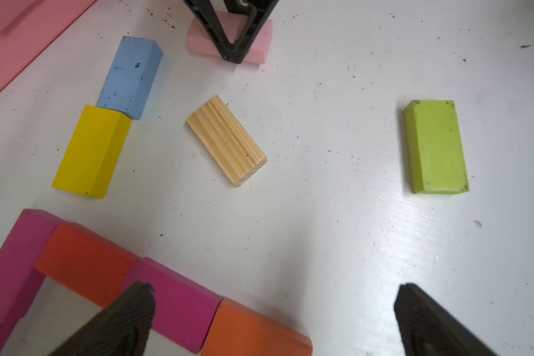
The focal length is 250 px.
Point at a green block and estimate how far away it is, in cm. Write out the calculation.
Pixel: (436, 147)
Edges: (429, 100), (440, 193)
Size in pixels = sqrt((440 - 429)^2 + (193 - 100)^2) = 94 px
True size ≈ 6.0 cm
Depth = focal length * true size / size in pixels = 250 * 6.0 / 94 = 16.0 cm
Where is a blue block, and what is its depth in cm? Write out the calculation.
Pixel: (130, 76)
Edges: (118, 111), (145, 38)
Size in pixels = sqrt((145 - 118)^2 + (111 - 38)^2) = 78 px
True size ≈ 5.9 cm
Depth = focal length * true size / size in pixels = 250 * 5.9 / 78 = 18.9 cm
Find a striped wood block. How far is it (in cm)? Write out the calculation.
Pixel: (227, 141)
Edges: (199, 107), (252, 174)
Size in pixels = sqrt((252 - 199)^2 + (174 - 107)^2) = 85 px
True size ≈ 6.1 cm
Depth = focal length * true size / size in pixels = 250 * 6.1 / 85 = 17.9 cm
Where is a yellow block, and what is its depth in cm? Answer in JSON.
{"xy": [92, 151], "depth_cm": 17.9}
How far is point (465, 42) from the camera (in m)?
0.202
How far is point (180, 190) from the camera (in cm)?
18.3
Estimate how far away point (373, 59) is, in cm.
20.2
